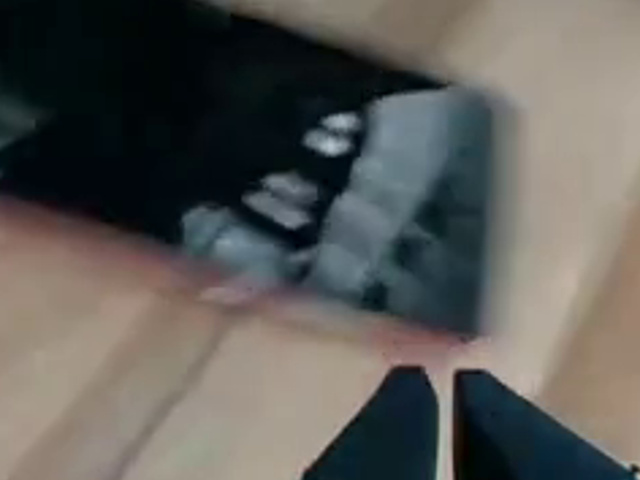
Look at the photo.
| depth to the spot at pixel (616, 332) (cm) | 20.7 |
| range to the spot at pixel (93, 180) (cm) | 18.6 |
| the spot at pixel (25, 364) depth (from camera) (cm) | 16.9 |
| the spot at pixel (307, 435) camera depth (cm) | 17.8 |
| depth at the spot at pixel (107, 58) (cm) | 19.8 |
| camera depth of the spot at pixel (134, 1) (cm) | 20.5 |
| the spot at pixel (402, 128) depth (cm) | 21.2 |
